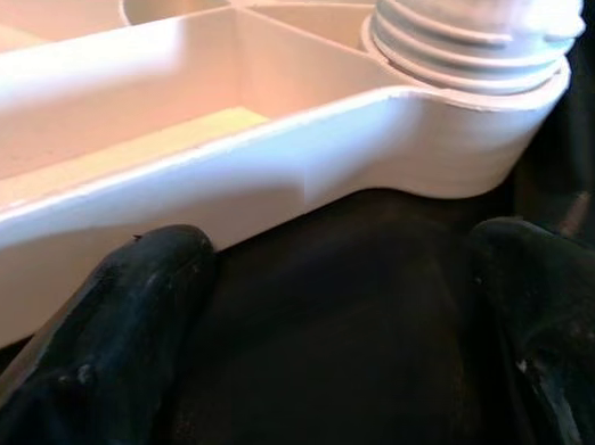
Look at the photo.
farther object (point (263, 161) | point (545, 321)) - point (263, 161)
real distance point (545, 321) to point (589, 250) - 13 mm
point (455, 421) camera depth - 85 mm
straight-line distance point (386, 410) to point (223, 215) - 50 mm
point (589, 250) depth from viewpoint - 70 mm
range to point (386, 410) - 86 mm
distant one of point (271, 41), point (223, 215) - point (271, 41)
